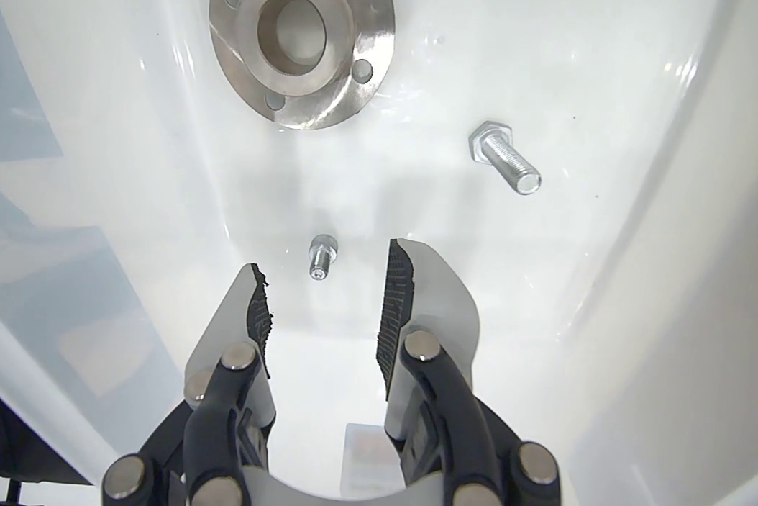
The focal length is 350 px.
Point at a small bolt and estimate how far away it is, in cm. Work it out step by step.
Position in the image: (317, 259)
Edges: (323, 234), (323, 279)
Apparent span = 279 - 234 = 45 px
Physical span: about 2.0 cm
Distance from the camera = focal length * physical span / apparent span = 350 * 2.0 / 45 = 15.6 cm
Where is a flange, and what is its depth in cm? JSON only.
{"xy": [302, 39], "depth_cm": 9.6}
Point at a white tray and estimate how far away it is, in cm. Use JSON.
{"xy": [636, 278], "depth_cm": 15.5}
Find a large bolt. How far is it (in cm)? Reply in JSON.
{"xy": [503, 157], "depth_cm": 10.4}
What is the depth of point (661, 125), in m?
0.115
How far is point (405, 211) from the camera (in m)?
0.144
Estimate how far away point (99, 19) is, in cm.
11.0
